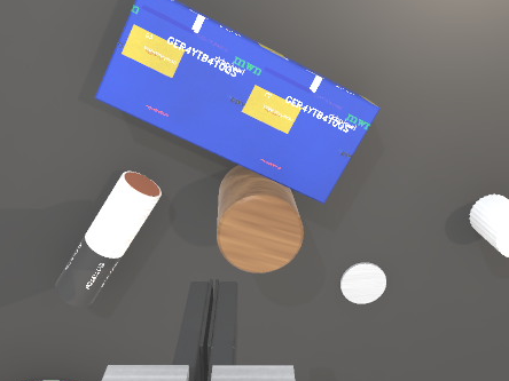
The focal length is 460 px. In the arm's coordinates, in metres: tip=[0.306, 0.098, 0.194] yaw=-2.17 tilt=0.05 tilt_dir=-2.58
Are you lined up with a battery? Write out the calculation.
Battery: at (107, 238)
Going straight down, the gripper lands at: (221, 158)
Error right in the picture ≈ -0.053 m
Error up in the picture ≈ -0.032 m
Picture right, in the arm's axes = (cos(yaw), sin(yaw)) = (cos(-2.17), sin(-2.17)) = (-0.564, -0.826)
Picture up, in the arm's axes = (-sin(yaw), cos(yaw)) = (0.826, -0.564)
Move = error right * picture right + error up * picture up = -0.053 * (-0.564, -0.826) + (-0.032) * (0.826, -0.564) = (0.003, 0.062) m
New position = tip + move = (0.306, 0.098) + (0.003, 0.062) = (0.309, 0.160) m
Distance to move = sqrt(0.003^2 + 0.062^2) = 0.062 m
Lined up (within 0.02 m)? 0.062 >= 0.02, so no
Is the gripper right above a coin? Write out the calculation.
Coin: at (362, 283)
Going straight down, the gripper lands at: (221, 158)
Error right in the picture ≈ 0.076 m
Error up in the picture ≈ -0.073 m
Picture right, in the arm's axes = (cos(yaw), sin(yaw)) = (cos(-2.17), sin(-2.17)) = (-0.564, -0.826)
Picture up, in the arm's axes = (-sin(yaw), cos(yaw)) = (0.826, -0.564)
Move = error right * picture right + error up * picture up = 0.076 * (-0.564, -0.826) + (-0.073) * (0.826, -0.564) = (-0.103, -0.022) m
New position = tip + move = (0.306, 0.098) + (-0.103, -0.022) = (0.203, 0.076) m
Distance to move = sqrt((-0.103)^2 + (-0.022)^2) = 0.105 m
Lined up (within 0.02 m)? 0.105 >= 0.02, so no
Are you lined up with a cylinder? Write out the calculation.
Cylinder: at (257, 222)
Going straight down, the gripper lands at: (221, 158)
Error right in the picture ≈ 0.016 m
Error up in the picture ≈ -0.013 m
Picture right, in the arm's axes = (cos(yaw), sin(yaw)) = (cos(-2.17), sin(-2.17)) = (-0.564, -0.826)
Picture up, in the arm's axes = (-sin(yaw), cos(yaw)) = (0.826, -0.564)
Move = error right * picture right + error up * picture up = 0.016 * (-0.564, -0.826) + (-0.013) * (0.826, -0.564) = (-0.020, -0.006) m
New position = tip + move = (0.306, 0.098) + (-0.020, -0.006) = (0.286, 0.092) m
Distance to move = sqrt((-0.020)^2 + (-0.006)^2) = 0.021 m
Lined up (within 0.02 m)? 0.021 >= 0.02, so no
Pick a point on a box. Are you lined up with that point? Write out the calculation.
Box: at (234, 96)
Going straight down, the gripper lands at: (221, 158)
Error right in the picture ≈ 0.007 m
Error up in the picture ≈ 0.036 m
Picture right, in the arm's axes = (cos(yaw), sin(yaw)) = (cos(-2.17), sin(-2.17)) = (-0.564, -0.826)
Picture up, in the arm's axes = (-sin(yaw), cos(yaw)) = (0.826, -0.564)
Move = error right * picture right + error up * picture up = 0.007 * (-0.564, -0.826) + 0.036 * (0.826, -0.564) = (0.026, -0.026) m
New position = tip + move = (0.306, 0.098) + (0.026, -0.026) = (0.332, 0.072) m
Distance to move = sqrt(0.026^2 + (-0.026)^2) = 0.037 m
Lined up (within 0.02 m)? 0.037 >= 0.02, so no
